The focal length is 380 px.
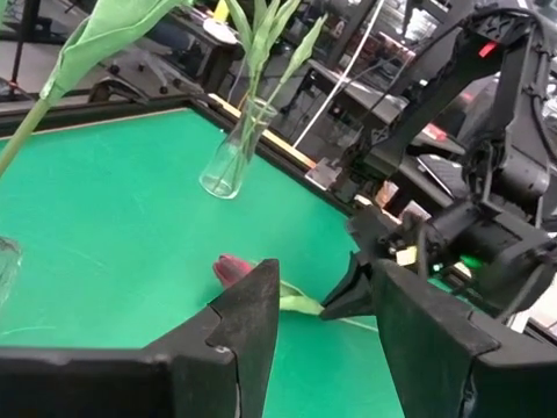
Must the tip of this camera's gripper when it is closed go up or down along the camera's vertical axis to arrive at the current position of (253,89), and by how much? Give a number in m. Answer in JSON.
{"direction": "up", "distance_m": 0.174}

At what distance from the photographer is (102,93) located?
0.59m

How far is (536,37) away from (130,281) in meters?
0.52

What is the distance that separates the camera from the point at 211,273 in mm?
405

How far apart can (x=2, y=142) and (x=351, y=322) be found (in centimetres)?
44.5

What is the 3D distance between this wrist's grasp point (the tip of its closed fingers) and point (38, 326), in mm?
253

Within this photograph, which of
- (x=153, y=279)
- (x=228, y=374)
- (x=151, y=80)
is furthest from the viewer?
(x=151, y=80)

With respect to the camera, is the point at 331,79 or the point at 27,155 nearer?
the point at 27,155

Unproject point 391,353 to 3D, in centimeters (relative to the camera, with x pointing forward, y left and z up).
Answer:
(8.1, -2.5, -3.2)

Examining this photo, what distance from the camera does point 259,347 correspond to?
8.3 centimetres

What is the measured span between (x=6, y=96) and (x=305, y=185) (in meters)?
1.87

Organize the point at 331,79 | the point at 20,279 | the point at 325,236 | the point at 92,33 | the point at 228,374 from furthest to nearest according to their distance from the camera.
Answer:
the point at 331,79
the point at 325,236
the point at 20,279
the point at 92,33
the point at 228,374

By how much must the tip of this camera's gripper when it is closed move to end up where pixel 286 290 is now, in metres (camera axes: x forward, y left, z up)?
(0.316, 0.002, -0.073)

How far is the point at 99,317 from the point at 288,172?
1.634 feet

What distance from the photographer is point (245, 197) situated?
579 millimetres

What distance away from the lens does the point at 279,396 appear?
0.33 m

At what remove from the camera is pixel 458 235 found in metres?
0.38

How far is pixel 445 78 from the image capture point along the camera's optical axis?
22.07 inches

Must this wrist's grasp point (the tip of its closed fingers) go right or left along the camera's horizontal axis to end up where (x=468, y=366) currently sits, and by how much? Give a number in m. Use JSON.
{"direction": "right", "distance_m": 0.018}

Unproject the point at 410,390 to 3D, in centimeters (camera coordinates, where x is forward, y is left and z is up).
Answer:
(7.5, -2.7, -3.7)

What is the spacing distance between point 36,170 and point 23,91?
6.504 ft

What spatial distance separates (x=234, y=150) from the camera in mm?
524

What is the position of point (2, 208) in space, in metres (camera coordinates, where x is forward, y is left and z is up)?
(0.334, 0.245, 0.001)

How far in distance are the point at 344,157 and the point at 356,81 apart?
2.256 ft

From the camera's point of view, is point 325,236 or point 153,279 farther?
point 325,236

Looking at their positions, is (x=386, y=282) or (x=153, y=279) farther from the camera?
(x=153, y=279)

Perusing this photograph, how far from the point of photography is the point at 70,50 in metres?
0.14
